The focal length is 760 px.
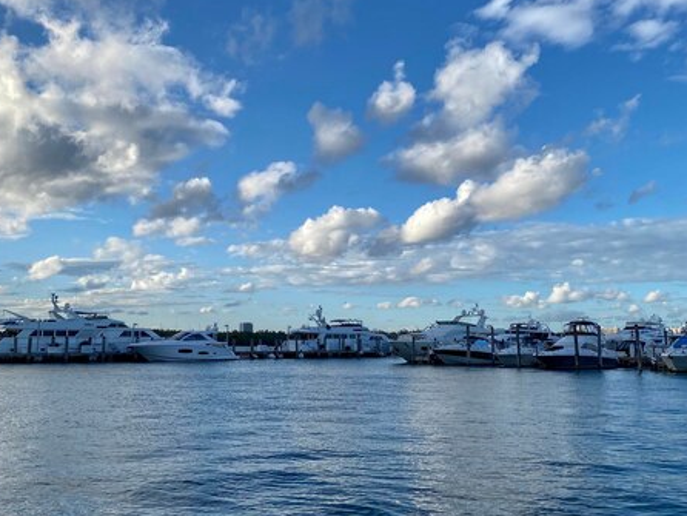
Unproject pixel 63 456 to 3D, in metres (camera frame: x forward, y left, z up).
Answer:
(29.52, 10.92, -7.78)

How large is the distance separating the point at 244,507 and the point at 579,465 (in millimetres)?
12981

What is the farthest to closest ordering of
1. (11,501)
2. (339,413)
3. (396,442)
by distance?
1. (339,413)
2. (396,442)
3. (11,501)

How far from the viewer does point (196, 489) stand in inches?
910

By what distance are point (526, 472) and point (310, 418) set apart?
19.6m

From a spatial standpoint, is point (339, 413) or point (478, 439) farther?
point (339, 413)

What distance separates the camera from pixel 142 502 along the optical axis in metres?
21.1

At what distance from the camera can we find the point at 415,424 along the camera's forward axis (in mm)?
40552

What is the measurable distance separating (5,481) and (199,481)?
20.9 ft

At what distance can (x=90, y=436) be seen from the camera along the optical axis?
35601 mm

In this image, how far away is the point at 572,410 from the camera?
49.6m

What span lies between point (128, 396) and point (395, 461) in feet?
126

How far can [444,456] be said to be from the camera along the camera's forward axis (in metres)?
29.2

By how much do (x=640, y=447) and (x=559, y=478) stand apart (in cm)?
918

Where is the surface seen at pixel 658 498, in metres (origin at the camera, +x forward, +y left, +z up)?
(21.79, -9.00, -6.88)

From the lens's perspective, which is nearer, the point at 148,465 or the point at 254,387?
the point at 148,465

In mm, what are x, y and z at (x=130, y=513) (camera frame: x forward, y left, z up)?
(19872, 5600, -6721)

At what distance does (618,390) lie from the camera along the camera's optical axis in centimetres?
6983

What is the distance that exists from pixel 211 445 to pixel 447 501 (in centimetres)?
1407

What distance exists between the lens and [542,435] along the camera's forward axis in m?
36.1

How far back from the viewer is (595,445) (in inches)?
1280

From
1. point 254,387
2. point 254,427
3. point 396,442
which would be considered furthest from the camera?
point 254,387
